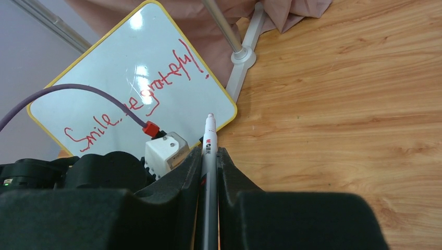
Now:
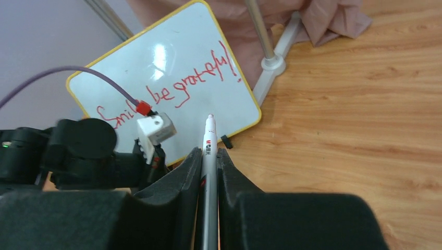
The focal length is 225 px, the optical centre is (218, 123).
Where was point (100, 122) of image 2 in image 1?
moved
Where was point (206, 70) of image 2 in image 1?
[170, 71]
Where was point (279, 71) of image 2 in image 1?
[250, 62]
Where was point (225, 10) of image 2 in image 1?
[182, 9]
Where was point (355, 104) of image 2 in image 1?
[330, 81]
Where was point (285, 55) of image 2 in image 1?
[254, 46]
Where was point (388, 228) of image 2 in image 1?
[385, 203]
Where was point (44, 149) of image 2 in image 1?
moved
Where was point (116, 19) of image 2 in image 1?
[86, 43]
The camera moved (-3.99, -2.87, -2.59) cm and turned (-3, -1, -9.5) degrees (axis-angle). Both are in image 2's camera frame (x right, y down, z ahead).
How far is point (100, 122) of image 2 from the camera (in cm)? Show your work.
In image 1: it moved, so can't triangulate
Depth by eye ≈ 28.0 cm
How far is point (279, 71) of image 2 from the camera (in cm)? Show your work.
In image 1: (250, 62)
Lens distortion: small
Corrected for the turn = (250, 62) rotated by (3, 1, 9.5) degrees = (265, 56)
Disparity in y = 56 − 71 = -15 px
Pixels from centre = 56 − 123 = -67 px
Depth = (focal length × move down − pixels from centre × move ahead) / disparity = (225 × (-2.87) − (-67) × (-2.59)) / (-15) = (-645.75 − 173.53) / (-15) = -819.28 / (-15) = 54.6 cm
